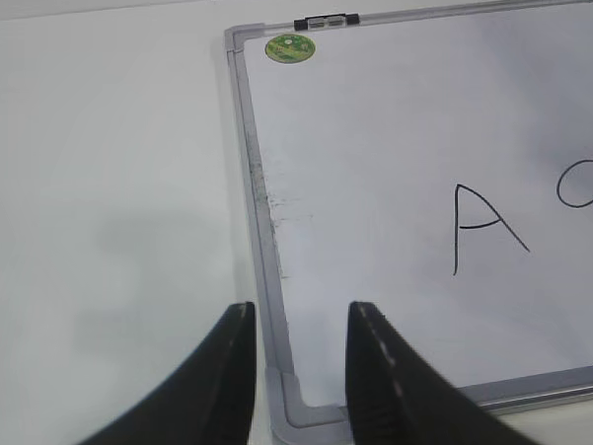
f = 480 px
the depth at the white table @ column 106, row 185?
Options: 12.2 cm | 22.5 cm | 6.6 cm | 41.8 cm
41.8 cm
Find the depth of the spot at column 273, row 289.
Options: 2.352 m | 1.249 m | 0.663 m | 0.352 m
0.352 m
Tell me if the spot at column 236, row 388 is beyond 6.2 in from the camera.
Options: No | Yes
No
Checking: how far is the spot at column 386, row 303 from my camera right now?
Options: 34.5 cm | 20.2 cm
34.5 cm
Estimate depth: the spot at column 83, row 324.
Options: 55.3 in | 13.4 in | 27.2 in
13.4 in
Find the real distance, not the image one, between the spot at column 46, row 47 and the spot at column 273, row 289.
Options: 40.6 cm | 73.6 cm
40.6 cm
